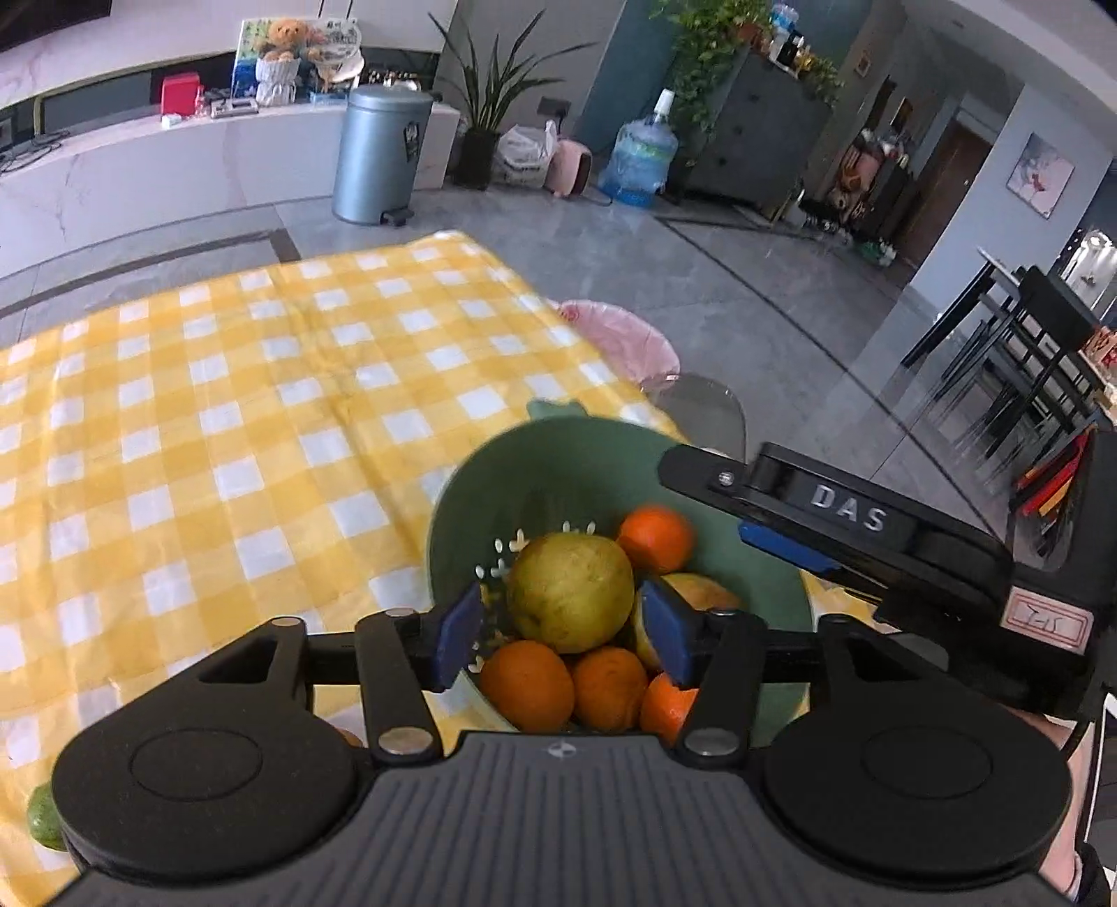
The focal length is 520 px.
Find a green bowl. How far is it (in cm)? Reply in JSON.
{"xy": [489, 489], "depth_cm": 25.7}
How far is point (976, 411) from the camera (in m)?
2.227
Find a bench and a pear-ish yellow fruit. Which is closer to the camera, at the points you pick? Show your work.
Bench: pixel (209, 418), depth ≈ 29.2 cm
Pear-ish yellow fruit: pixel (568, 589), depth ≈ 23.9 cm
Compare the depths: 23.9 < 29.2
Closer to the camera: pear-ish yellow fruit
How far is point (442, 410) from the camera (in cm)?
36.4
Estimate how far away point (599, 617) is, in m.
0.241
